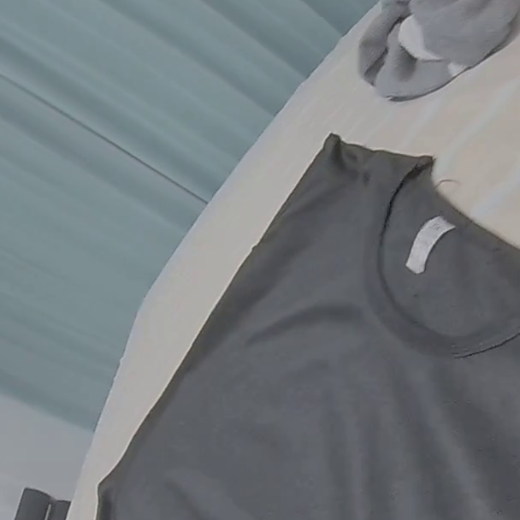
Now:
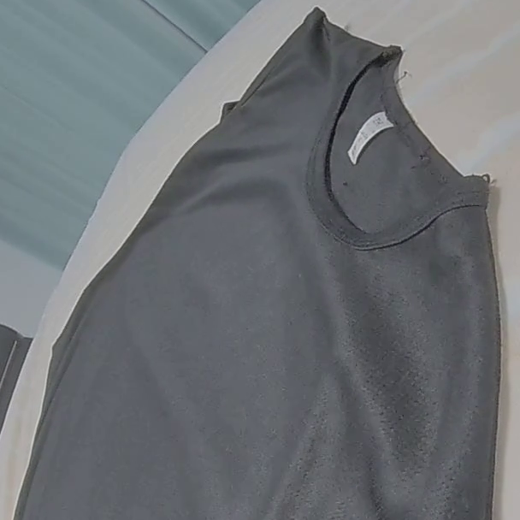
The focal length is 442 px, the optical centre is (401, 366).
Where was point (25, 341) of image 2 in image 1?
[61, 504]
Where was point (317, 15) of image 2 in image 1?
[334, 140]
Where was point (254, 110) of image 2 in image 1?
[287, 237]
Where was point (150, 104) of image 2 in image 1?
[158, 258]
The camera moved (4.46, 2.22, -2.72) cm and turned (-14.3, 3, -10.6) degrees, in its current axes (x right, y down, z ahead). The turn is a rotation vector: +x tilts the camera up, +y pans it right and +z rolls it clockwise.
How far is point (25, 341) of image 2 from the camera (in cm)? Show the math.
In image 1: (61, 504)
Lens distortion: too large to triangulate
Depth ≈ 186.5 cm
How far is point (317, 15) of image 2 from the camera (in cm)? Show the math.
In image 1: (334, 140)
Lens distortion: too large to triangulate
Depth ≈ 31.2 cm
